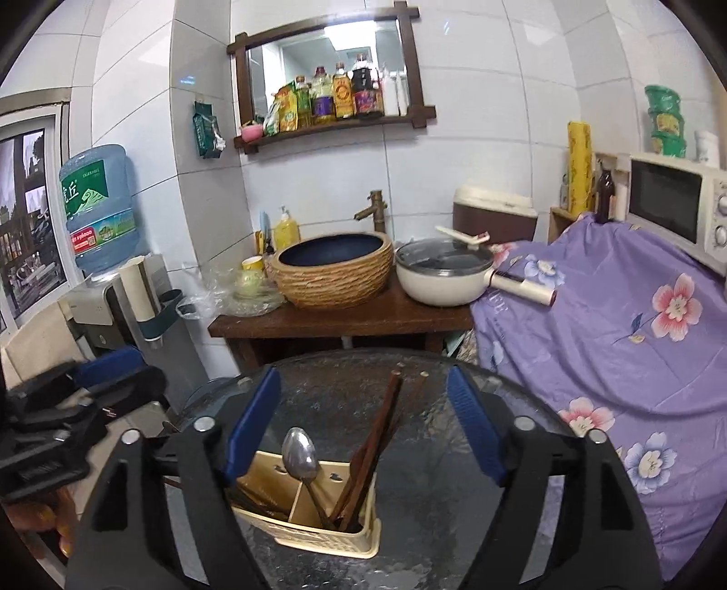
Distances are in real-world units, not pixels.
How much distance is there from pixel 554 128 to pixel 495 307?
86.3 cm

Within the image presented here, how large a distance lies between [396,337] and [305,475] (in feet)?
2.101

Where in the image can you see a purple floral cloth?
(614, 327)

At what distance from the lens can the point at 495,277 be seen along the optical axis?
665mm

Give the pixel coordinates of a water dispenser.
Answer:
(100, 213)

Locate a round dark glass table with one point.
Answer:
[432,454]

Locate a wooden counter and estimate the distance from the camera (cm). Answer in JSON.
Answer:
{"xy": [341, 322], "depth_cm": 74.3}

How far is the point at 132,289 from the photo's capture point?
22.63 inches

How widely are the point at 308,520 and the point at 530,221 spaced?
969 mm

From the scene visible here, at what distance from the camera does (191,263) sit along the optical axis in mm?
772

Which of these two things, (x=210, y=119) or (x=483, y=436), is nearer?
(x=483, y=436)

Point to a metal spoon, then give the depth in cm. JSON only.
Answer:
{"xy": [300, 454], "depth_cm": 22.1}

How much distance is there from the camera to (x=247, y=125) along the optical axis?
0.864 meters

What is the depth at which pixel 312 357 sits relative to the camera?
0.625 meters

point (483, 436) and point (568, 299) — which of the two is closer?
point (483, 436)

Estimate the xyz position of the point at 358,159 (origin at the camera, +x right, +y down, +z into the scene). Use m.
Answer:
(-0.018, -0.510, 0.983)

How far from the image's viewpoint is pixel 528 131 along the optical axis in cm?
84.6

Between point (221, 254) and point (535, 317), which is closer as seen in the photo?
point (535, 317)

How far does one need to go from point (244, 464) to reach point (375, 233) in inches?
36.50

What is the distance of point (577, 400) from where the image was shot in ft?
1.567

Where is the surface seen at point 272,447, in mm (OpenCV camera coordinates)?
(-153, 262, 404)

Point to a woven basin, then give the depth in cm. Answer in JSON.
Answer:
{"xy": [334, 268], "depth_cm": 71.5}

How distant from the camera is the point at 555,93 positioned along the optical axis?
28.97 inches
